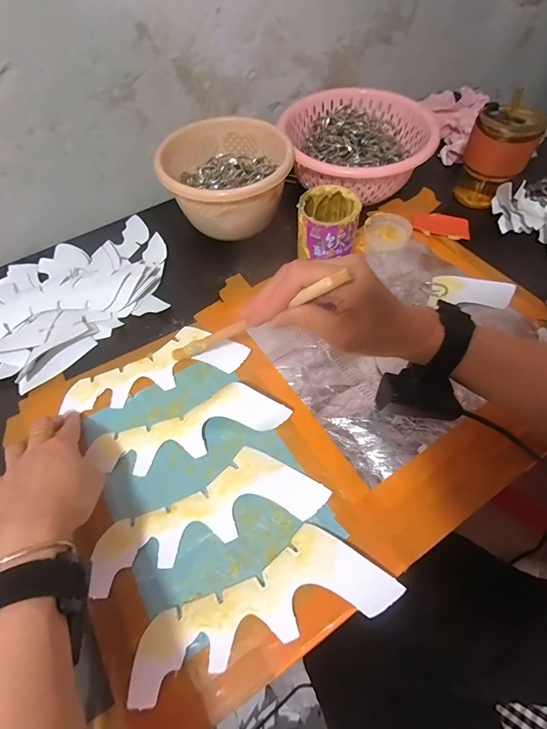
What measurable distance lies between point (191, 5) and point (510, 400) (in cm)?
54.9

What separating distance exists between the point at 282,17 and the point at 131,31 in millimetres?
201

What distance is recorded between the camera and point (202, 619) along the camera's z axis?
294 mm

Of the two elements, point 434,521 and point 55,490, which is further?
point 434,521

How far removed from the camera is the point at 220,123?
1.698ft

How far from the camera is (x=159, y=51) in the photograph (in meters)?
0.451

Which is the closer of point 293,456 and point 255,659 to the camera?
point 255,659

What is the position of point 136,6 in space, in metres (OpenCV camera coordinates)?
(-0.152, -0.397, 0.411)

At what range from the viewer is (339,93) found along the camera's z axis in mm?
574

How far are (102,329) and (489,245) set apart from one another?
0.519 m

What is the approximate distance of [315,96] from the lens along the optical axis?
57.2 cm

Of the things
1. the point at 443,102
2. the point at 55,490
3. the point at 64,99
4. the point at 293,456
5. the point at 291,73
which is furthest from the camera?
the point at 443,102

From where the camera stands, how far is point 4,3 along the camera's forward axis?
0.360 metres

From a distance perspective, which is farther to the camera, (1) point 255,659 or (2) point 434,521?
(2) point 434,521

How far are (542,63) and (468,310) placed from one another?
2.061 ft

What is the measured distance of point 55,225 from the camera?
20.49 inches

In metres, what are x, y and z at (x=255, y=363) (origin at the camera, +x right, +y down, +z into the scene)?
(-0.021, -0.001, 0.424)

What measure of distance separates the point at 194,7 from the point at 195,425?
0.486 m

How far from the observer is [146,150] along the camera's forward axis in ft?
1.704

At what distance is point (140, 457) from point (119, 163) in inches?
15.83

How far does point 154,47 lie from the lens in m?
0.446

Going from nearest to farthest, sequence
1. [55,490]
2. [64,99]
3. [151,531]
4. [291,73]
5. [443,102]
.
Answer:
[55,490] < [151,531] < [64,99] < [291,73] < [443,102]

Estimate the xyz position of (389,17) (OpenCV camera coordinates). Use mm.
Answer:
(170, -509, 543)
